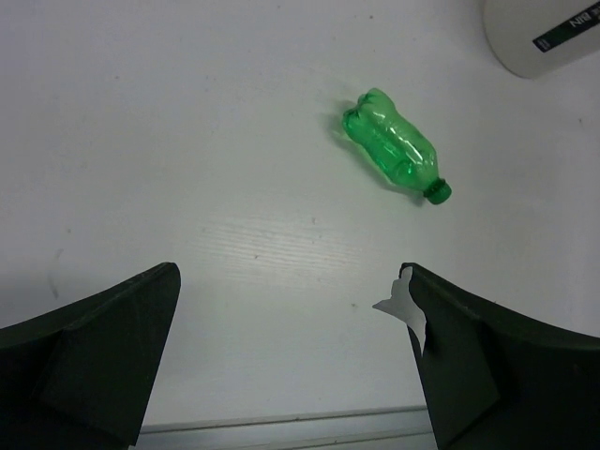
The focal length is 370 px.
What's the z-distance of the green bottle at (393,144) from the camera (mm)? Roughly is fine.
416 mm
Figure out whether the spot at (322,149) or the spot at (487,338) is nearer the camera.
the spot at (487,338)
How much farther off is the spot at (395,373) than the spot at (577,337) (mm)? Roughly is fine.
354 mm
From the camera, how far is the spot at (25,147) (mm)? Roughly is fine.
311 mm
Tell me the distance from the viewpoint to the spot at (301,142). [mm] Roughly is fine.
414 mm
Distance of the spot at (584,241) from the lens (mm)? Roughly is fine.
591 mm
